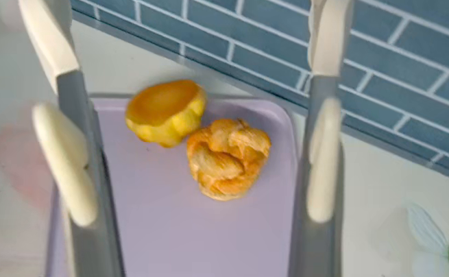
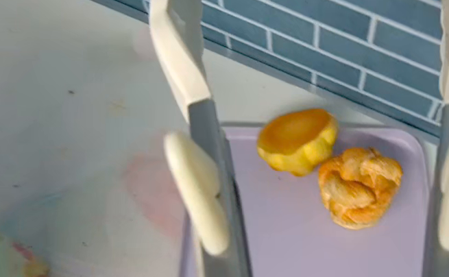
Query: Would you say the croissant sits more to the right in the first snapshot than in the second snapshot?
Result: no
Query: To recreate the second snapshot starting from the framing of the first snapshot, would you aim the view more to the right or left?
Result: left
